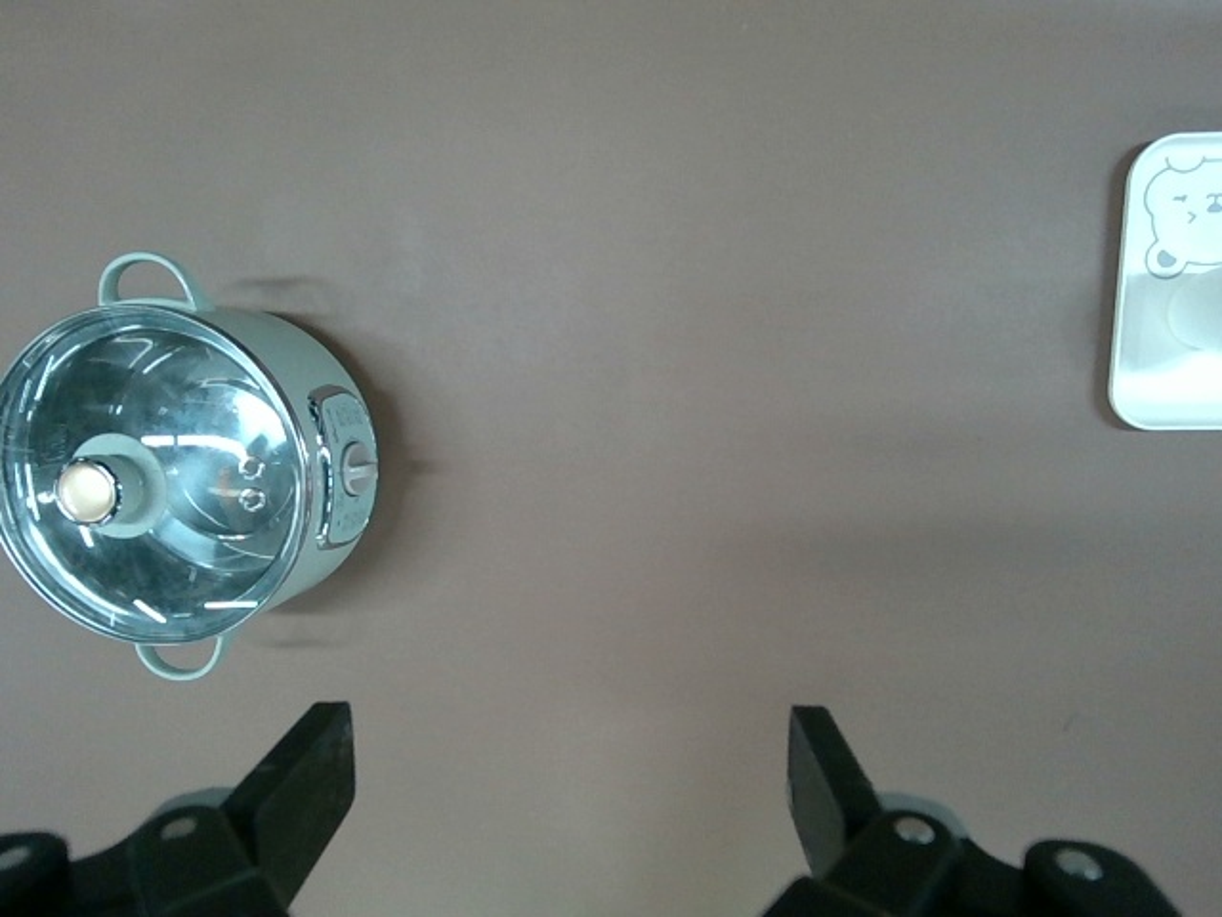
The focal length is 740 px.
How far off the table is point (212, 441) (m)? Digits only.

0.076

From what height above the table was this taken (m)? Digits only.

0.618

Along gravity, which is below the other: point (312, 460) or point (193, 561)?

point (193, 561)

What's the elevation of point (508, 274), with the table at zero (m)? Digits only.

0.000

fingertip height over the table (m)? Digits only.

0.465

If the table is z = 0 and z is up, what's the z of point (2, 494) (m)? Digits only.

0.131

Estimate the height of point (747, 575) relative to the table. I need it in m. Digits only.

0.000

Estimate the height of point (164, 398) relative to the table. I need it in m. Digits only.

0.076

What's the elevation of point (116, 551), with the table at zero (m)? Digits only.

0.114

